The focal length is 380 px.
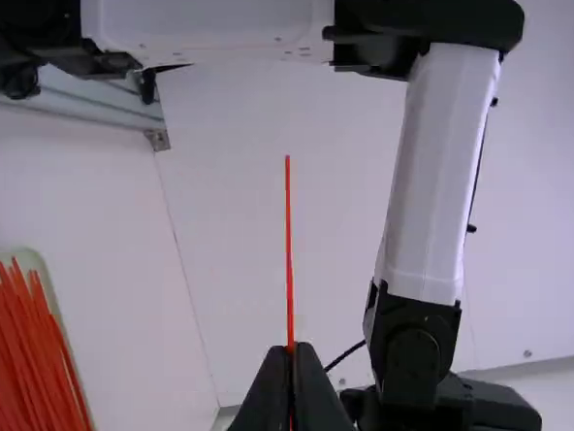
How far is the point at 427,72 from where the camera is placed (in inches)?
10.43

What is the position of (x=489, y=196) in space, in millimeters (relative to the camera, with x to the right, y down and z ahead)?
(418, -39, 780)

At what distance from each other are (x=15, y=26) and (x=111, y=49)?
6.9 centimetres

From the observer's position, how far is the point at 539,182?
767 millimetres

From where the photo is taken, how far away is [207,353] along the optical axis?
0.882m

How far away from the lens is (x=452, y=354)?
0.847 feet

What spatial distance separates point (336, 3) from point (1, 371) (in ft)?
1.452

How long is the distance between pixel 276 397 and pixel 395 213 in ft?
0.752

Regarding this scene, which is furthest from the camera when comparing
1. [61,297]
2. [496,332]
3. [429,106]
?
[496,332]

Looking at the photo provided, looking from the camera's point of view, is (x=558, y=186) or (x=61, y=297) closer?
(x=61, y=297)

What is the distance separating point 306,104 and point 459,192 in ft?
1.866

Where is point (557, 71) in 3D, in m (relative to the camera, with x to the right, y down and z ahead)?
(0.527, -0.281, 0.737)

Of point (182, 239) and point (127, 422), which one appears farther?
point (182, 239)

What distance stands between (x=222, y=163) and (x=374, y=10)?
595 mm

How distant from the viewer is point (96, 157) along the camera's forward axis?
0.606 m

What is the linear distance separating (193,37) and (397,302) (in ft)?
0.808

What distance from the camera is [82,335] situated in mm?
492

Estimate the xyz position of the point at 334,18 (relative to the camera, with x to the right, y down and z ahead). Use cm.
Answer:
(3.4, -13.9, 27.1)

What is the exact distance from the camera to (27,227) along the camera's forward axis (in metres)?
0.440

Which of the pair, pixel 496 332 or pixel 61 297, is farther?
pixel 496 332

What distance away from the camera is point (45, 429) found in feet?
1.291

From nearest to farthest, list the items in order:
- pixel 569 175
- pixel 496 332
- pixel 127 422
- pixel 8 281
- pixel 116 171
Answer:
pixel 8 281
pixel 127 422
pixel 116 171
pixel 569 175
pixel 496 332

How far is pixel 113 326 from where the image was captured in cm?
56.3
